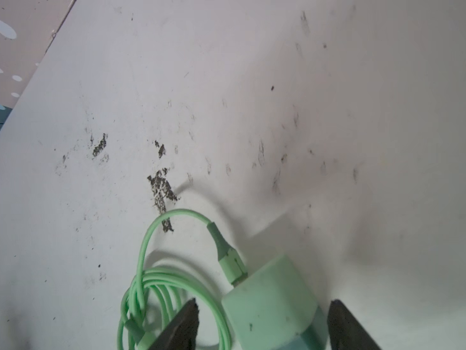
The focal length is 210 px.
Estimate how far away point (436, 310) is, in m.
0.10
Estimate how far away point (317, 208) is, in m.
0.12
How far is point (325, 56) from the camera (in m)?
0.12
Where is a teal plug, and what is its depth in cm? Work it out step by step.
Location: (276, 319)
Opposite edges: (241, 345), (317, 301)
Apparent span = √((317 − 241)² + (345 − 301)²) = 88 px
Physical span ≈ 4.3 cm
Distance = focal length × physical span / apparent span = 210 × 4.3 / 88 = 10.3 cm
